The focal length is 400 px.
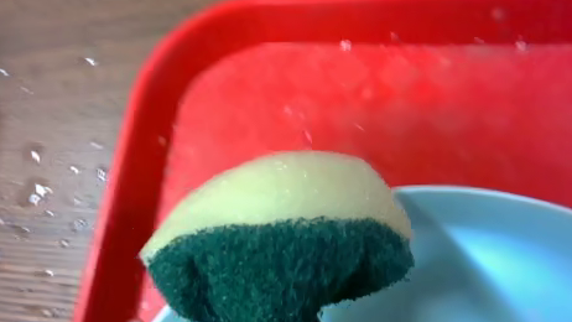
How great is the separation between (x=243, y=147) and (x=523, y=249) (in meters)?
0.097

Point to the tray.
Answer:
[396, 88]

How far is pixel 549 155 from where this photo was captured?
0.134 meters

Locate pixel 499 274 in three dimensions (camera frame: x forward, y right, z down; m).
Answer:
(0.120, 0.063, 0.034)

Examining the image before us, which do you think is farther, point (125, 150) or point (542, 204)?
point (125, 150)

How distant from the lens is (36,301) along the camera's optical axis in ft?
0.475

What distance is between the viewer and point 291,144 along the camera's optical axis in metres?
0.149

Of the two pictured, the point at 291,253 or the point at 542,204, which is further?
the point at 542,204

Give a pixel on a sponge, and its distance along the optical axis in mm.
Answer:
(285, 243), 64 mm

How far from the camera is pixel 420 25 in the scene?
0.498 ft

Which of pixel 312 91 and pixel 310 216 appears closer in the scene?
pixel 310 216

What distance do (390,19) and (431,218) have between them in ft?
0.249

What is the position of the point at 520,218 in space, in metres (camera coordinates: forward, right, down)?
(0.115, 0.066, 0.016)

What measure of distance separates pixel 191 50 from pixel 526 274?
0.141 meters

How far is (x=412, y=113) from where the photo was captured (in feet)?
0.482

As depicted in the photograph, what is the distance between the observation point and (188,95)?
0.537ft

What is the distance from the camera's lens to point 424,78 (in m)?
0.151

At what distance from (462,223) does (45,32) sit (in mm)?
204

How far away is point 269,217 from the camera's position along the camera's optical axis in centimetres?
6.5

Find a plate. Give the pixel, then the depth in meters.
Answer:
(520, 311), 0.116 meters
